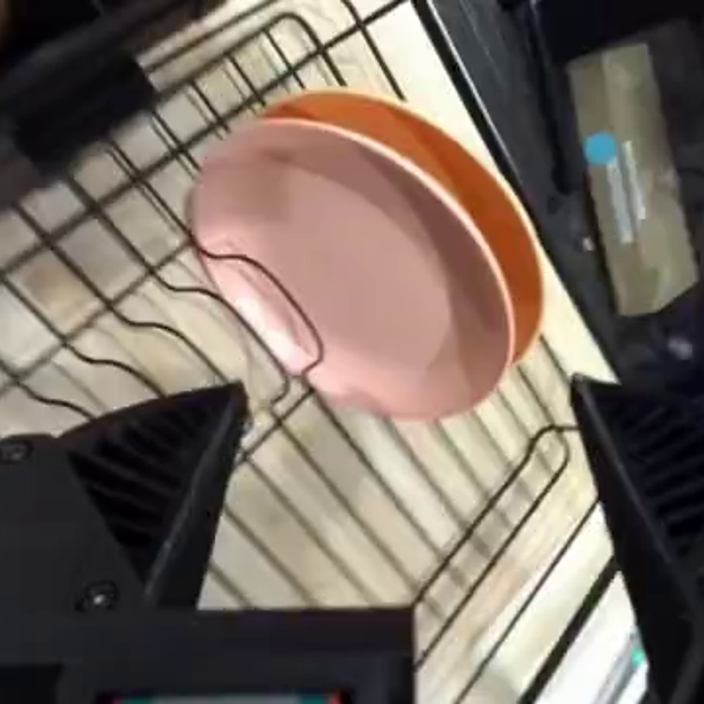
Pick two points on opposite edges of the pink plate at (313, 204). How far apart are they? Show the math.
Actual size ≈ 17.0 cm
Opposite edges: (227, 141), (484, 398)
Size in the image = √((484 − 227)² + (398 − 141)²) = 363 px
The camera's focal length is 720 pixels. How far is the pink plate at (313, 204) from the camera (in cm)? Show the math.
Distance = focal length × actual size / size in the image = 720 × 17.0 / 363 = 33.7 cm
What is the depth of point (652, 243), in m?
1.998
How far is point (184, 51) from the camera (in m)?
0.387
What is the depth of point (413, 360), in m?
0.375
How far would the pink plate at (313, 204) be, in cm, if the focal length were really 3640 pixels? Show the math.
Distance = focal length × actual size / size in the image = 3640 × 17.0 / 363 = 170.5 cm
